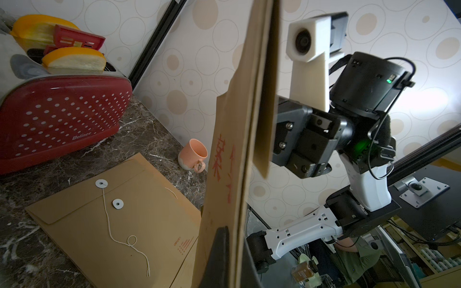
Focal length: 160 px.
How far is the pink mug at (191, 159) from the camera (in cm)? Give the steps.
Physical span ≈ 11.7 cm
Opposite edges: (189, 170), (197, 140)
Span in pixels = √((197 - 189)² + (170 - 140)²) = 31 px
Depth = focal length · physical span / span in pixels = 160 · 11.7 / 31 = 60.4 cm
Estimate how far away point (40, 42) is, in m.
0.27
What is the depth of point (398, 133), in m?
0.60
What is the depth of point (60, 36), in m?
0.27
